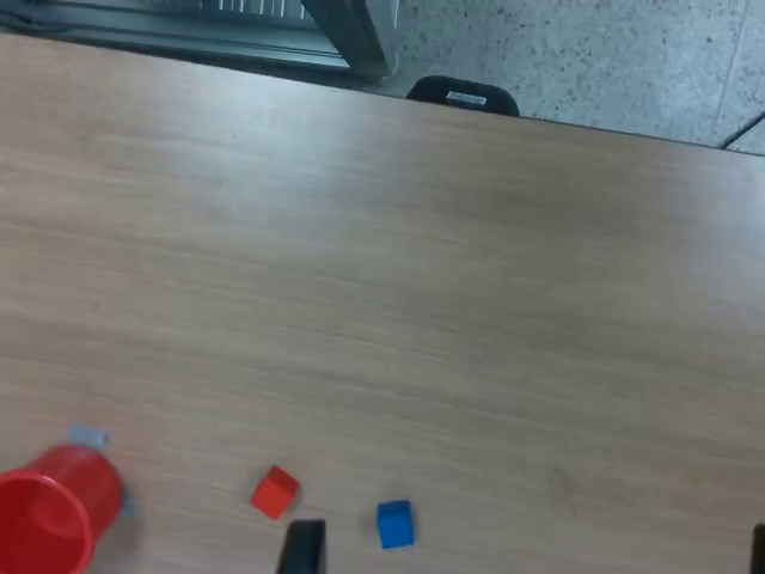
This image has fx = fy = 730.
The breadth of the red cube at x=275, y=493 is about 1 in.
The width across the blue cube at x=395, y=514 works out to 1 in.
The distance between the lens and the blue cube at x=395, y=514 is 22 in.
From the viewpoint of this photo, the red cube at x=275, y=493 is 22 in away.
